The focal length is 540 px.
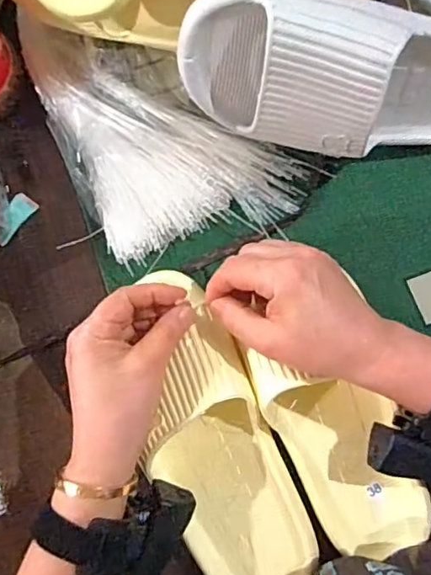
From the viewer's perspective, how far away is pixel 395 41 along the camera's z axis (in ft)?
1.09

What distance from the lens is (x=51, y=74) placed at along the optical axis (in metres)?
0.47

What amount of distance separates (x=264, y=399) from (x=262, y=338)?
5.1 centimetres

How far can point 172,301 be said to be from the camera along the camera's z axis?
1.220 feet

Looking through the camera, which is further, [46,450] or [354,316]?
[46,450]

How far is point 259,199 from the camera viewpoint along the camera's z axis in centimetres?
45.1

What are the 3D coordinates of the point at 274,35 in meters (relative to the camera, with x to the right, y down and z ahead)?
(0.037, -0.158, 0.338)

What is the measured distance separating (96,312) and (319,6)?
0.783ft

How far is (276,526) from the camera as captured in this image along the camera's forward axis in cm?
39.2

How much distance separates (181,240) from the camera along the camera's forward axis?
0.45 meters

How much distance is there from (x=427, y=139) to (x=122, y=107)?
25.7cm

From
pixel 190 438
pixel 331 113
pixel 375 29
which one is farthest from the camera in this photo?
pixel 190 438

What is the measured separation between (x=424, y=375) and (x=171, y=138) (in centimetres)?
27.1

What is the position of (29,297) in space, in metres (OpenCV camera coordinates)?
(-0.157, 0.009, 0.469)

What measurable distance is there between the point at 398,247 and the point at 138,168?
0.22 m

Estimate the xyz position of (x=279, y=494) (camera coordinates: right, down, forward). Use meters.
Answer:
(0.046, 0.150, 0.392)

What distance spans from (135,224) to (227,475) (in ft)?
0.68

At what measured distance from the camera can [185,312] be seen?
0.38 m

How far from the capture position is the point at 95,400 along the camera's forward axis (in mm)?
340

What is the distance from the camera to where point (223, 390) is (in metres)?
0.37

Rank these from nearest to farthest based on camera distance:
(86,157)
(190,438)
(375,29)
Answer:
1. (375,29)
2. (190,438)
3. (86,157)

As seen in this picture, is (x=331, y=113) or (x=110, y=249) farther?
(x=110, y=249)
